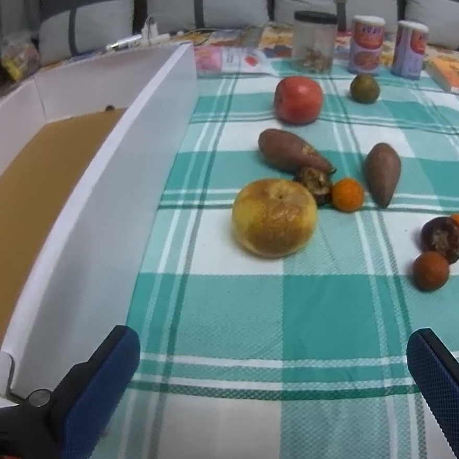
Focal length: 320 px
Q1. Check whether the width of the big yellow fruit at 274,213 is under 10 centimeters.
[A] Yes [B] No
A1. [A] Yes

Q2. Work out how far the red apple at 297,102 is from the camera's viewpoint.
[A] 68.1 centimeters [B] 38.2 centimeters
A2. [B] 38.2 centimeters

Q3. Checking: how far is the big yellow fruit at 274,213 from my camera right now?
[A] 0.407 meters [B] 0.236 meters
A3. [B] 0.236 meters

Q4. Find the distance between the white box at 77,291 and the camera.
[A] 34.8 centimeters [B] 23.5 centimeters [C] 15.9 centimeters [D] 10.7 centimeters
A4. [C] 15.9 centimeters

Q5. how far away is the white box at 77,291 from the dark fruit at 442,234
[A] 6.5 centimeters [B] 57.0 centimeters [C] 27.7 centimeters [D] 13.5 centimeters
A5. [C] 27.7 centimeters

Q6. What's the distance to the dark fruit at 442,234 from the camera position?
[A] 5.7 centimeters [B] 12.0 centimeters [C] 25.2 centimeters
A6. [C] 25.2 centimeters

